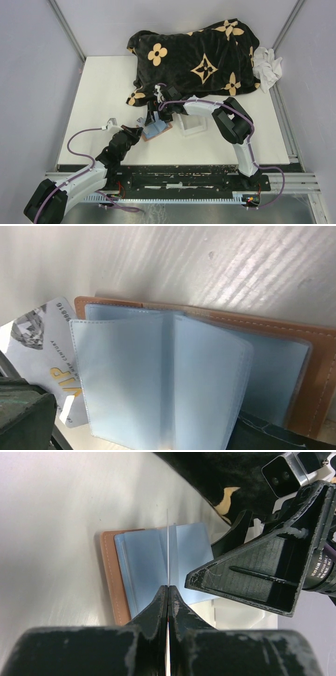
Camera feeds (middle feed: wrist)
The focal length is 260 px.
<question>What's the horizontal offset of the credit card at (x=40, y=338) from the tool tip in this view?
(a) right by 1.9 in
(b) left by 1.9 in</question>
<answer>(b) left by 1.9 in</answer>
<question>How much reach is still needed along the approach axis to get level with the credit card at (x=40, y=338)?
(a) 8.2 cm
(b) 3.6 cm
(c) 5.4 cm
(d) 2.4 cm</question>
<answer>(d) 2.4 cm</answer>
